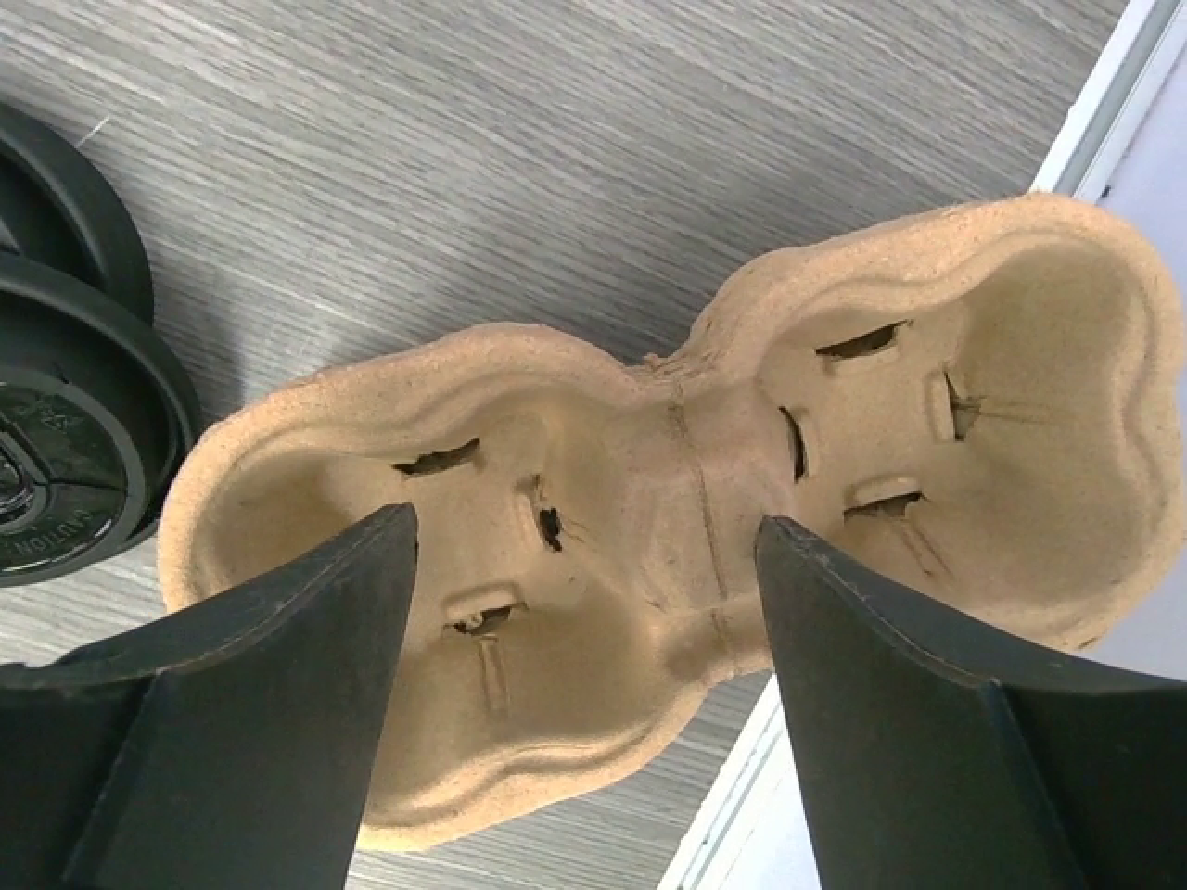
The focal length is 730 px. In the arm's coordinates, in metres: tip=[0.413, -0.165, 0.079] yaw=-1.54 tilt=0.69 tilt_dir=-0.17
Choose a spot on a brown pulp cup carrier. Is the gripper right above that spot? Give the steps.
Brown pulp cup carrier: at (937, 388)
Going straight down, the gripper lands at: (582, 531)
Error right in the image ≈ 0.081 m
Error up in the image ≈ 0.028 m
Image right, in the arm's axes = (cos(yaw), sin(yaw)) = (cos(-1.54), sin(-1.54)) = (0.031, -1.000)
Image up, in the arm's axes = (-sin(yaw), cos(yaw)) = (1.000, 0.031)
Move = error right × image right + error up × image up = 0.081 × (0.031, -1.000) + 0.028 × (1.000, 0.031) = (0.031, -0.080) m
Goal = tip + move = (0.413, -0.165) + (0.031, -0.080) = (0.444, -0.245) m
Distance to move = √(0.031² + (-0.080)²) = 0.086 m
Lined up (within 0.02 m)? 0.086 ≥ 0.02, so no
